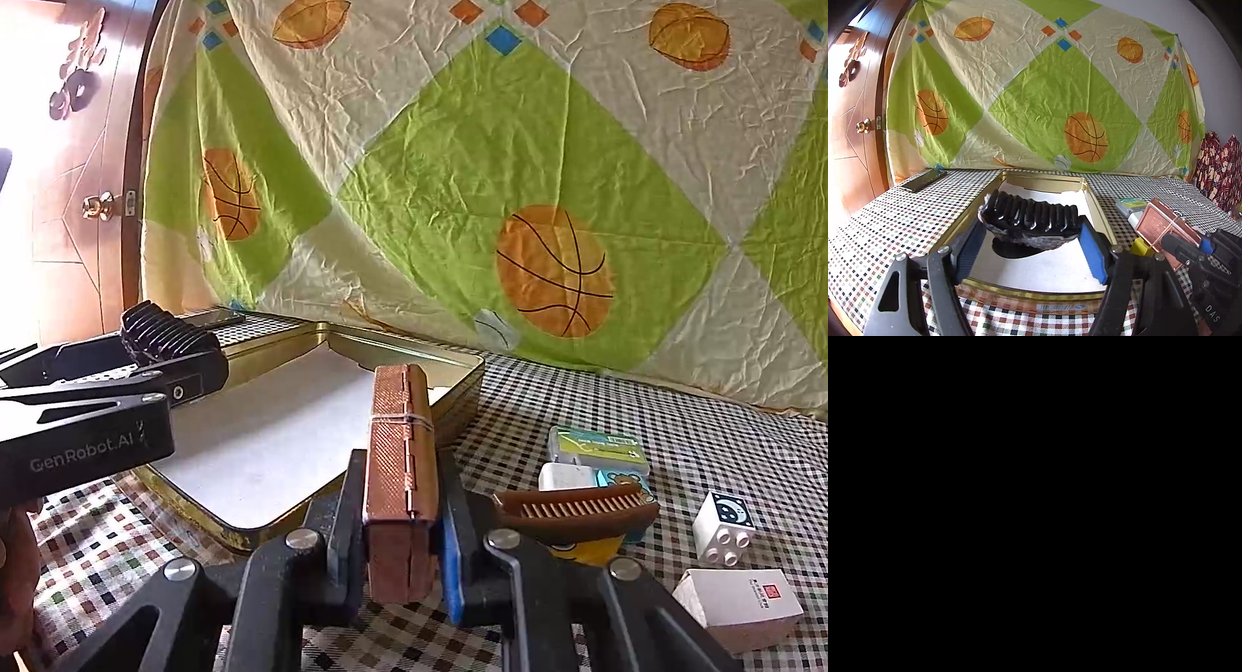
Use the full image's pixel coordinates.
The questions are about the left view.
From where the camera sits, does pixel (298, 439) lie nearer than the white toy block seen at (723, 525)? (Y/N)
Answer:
N
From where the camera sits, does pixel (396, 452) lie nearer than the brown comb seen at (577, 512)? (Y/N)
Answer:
Y
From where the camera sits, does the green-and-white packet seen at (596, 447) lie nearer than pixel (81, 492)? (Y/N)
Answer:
N
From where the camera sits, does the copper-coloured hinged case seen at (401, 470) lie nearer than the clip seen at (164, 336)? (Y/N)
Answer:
Y
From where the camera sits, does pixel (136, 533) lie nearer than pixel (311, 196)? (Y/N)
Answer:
Y
